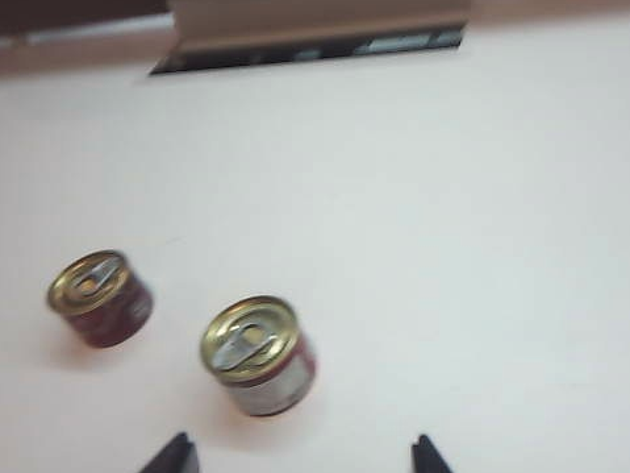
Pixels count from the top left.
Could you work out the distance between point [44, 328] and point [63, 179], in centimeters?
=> 20.4 centimeters
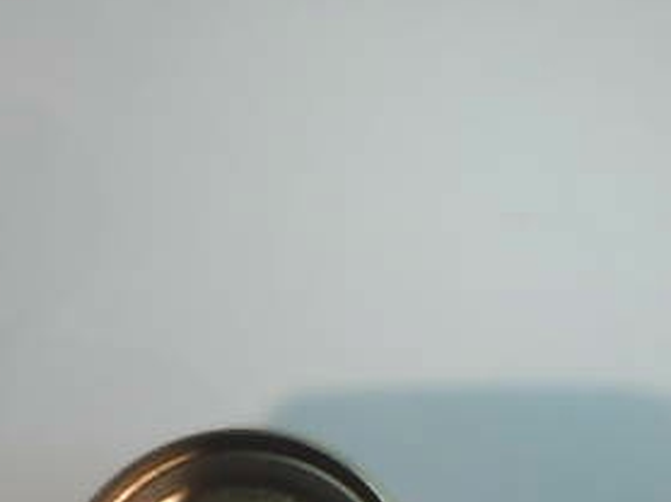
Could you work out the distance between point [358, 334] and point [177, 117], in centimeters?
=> 5.8 centimeters
